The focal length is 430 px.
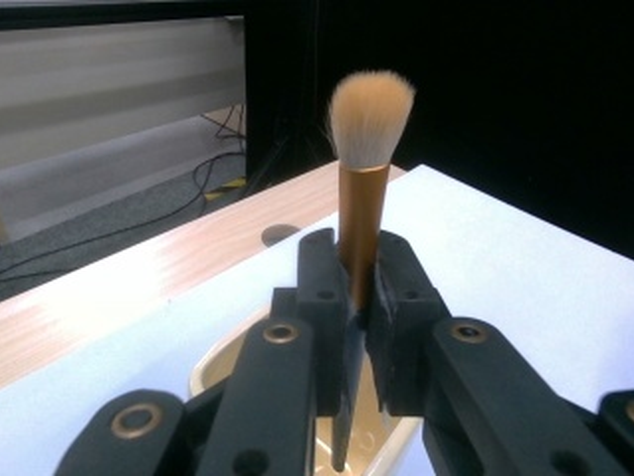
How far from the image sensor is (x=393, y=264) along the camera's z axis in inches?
3.56

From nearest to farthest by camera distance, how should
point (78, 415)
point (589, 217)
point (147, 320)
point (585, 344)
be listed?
point (78, 415), point (147, 320), point (585, 344), point (589, 217)

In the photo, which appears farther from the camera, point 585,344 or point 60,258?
point 60,258

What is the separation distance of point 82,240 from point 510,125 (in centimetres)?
133.4

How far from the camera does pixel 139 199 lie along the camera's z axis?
64.42 inches

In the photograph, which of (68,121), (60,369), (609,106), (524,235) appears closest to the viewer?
(60,369)

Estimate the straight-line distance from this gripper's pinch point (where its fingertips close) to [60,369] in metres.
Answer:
0.25

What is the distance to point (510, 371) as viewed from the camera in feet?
0.20

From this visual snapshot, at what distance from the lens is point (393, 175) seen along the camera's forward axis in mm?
572

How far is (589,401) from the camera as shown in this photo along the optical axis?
0.32 m

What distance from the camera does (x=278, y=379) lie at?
0.06 metres

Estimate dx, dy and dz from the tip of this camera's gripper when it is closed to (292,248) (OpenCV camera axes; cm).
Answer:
(-3.2, 0.3, 29.8)

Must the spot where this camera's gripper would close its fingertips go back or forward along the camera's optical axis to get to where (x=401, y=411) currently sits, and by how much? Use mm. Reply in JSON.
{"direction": "back", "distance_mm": 30}

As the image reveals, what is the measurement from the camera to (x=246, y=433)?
5.1 centimetres

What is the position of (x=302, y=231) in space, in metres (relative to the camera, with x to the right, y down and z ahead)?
(-0.015, -0.007, 0.440)

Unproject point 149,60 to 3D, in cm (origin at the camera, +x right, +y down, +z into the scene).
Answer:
(-55.1, -58.3, 139.6)

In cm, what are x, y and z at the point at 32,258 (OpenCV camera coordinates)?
(-88.1, 6.5, 130.7)

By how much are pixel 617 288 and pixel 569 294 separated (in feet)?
0.20

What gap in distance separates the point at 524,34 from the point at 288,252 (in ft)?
2.90

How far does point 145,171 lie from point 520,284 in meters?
1.61

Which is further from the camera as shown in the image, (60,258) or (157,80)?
(157,80)

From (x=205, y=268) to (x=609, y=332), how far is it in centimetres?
36.7

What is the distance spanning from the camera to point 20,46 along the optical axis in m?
1.09

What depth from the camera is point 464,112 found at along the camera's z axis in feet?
3.70

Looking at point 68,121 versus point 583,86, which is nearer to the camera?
point 583,86

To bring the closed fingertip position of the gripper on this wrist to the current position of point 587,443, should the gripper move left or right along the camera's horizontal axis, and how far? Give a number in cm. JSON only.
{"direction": "right", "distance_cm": 2.4}

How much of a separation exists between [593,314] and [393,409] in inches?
15.46
